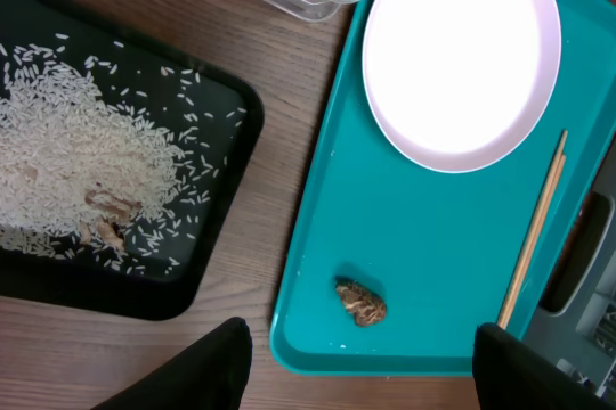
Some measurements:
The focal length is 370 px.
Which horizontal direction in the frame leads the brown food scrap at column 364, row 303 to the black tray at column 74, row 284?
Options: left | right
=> left
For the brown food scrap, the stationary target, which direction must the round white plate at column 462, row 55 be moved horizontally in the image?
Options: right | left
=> left
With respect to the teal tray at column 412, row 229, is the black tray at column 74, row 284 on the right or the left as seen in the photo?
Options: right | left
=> left
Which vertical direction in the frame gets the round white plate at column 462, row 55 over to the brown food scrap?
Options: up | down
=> down
